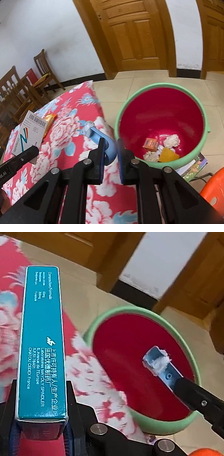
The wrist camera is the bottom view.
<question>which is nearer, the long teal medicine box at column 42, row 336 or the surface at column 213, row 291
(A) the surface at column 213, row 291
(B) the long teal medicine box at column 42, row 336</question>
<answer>(B)</answer>
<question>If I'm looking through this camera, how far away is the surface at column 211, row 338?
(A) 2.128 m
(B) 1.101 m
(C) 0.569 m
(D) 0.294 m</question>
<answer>(A)</answer>
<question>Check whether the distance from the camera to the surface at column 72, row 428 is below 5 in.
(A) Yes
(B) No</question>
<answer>(A)</answer>
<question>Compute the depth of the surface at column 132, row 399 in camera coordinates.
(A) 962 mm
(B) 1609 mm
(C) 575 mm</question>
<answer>(C)</answer>
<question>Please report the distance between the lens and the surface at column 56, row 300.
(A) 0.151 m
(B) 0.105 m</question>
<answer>(B)</answer>
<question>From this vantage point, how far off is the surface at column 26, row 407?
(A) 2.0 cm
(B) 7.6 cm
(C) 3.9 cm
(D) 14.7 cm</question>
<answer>(B)</answer>
